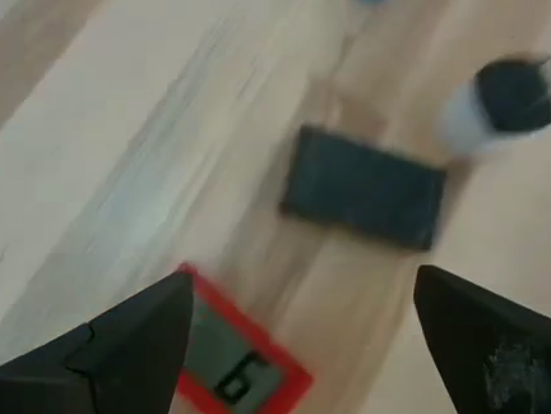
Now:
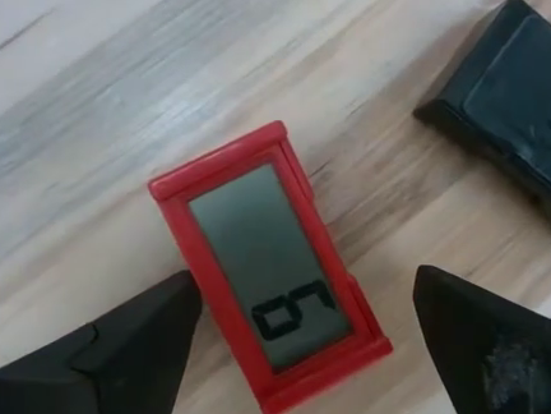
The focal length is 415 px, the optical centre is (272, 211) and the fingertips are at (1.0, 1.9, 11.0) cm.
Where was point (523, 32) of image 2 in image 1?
[316, 146]
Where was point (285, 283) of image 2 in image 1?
[231, 359]
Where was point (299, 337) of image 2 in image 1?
[253, 396]
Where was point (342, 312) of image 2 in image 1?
[276, 366]
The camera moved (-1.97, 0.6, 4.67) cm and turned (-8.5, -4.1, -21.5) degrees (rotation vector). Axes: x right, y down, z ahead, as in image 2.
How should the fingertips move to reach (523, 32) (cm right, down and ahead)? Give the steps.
In image 1: (316, 146)
Lens distortion: small
Without the rotation = (316, 146) rotated by (8.5, 4.1, 21.5) degrees = (381, 109)
Disparity in x = 381 - 523 = -142 px
Pixels from centre = 381 - 272 = 109 px
Depth = (focal length × move right - pixels from centre × move ahead) / disparity = (415 × (-1.97) - 109 × 4.67) / (-142) = (-817.55 - 509.03) / (-142) = -1326.58 / (-142) = 9.3 cm
Right of the camera = (x - centre x) × depth / focal length = (523 - 272) × 9.3 / 415 = 5.6 cm
Down from the camera = (y - centre y) × depth / focal length = (32 - 211) × 9.3 / 415 = -4.0 cm
Offset = (right, down, depth) - fingertips = (5.6, -4.0, 9.3) - (1.0, 1.9, 11.0) = (4.6, -5.9, -1.7) cm
Between the fingers? no
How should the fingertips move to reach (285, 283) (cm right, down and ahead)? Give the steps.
In image 1: (231, 359)
Lens distortion: small
Without the rotation = (231, 359) rotated by (8.5, 4.1, 21.5) degrees = (223, 275)
Disparity in x = 223 - 285 = -62 px
Pixels from centre = 223 - 272 = -49 px
Depth = (focal length × move right - pixels from centre × move ahead) / disparity = (415 × (-1.97) - (-49) × 4.67) / (-62) = (-817.55 - (-228.83)) / (-62) = -588.72 / (-62) = 9.5 cm
Right of the camera = (x - centre x) × depth / focal length = (285 - 272) × 9.5 / 415 = 0.3 cm
Down from the camera = (y - centre y) × depth / focal length = (283 - 211) × 9.5 / 415 = 1.6 cm
Offset = (right, down, depth) - fingertips = (0.3, 1.6, 9.5) - (1.0, 1.9, 11.0) = (-0.7, -0.3, -1.5) cm
Between the fingers? yes
